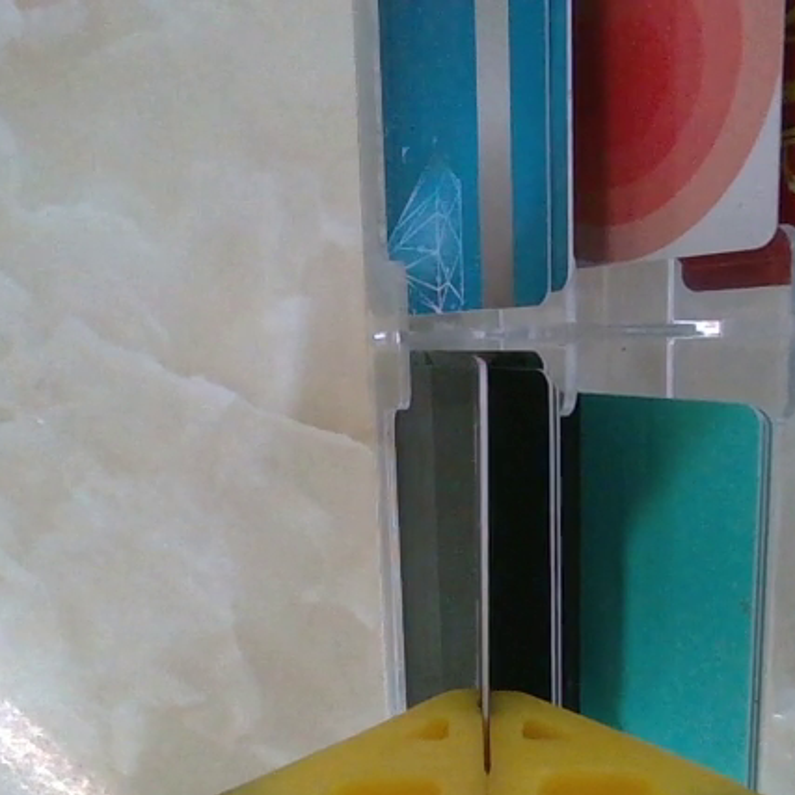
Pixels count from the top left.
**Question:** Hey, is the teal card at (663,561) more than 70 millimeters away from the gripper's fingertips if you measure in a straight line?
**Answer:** No

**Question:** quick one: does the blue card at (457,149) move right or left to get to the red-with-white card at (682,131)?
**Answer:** Right

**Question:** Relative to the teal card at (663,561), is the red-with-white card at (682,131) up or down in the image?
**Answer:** Up

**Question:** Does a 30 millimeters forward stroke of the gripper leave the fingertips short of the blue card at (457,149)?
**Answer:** Yes

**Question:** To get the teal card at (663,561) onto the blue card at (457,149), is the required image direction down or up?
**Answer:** Up

